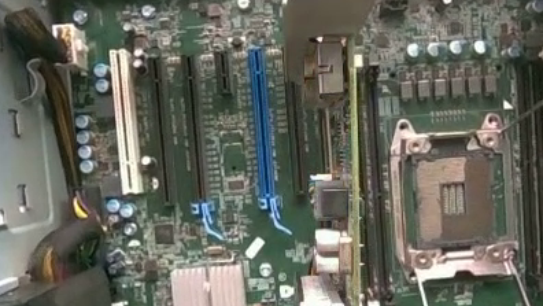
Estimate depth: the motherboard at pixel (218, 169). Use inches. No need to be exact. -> It's roughly 13 inches from the lens.
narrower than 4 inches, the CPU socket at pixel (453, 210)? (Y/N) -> Y.
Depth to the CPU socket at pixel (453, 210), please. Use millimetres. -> I'd say 340 millimetres.
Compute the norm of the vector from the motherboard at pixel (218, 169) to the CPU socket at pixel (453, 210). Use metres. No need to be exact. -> I'd say 0.15 metres.
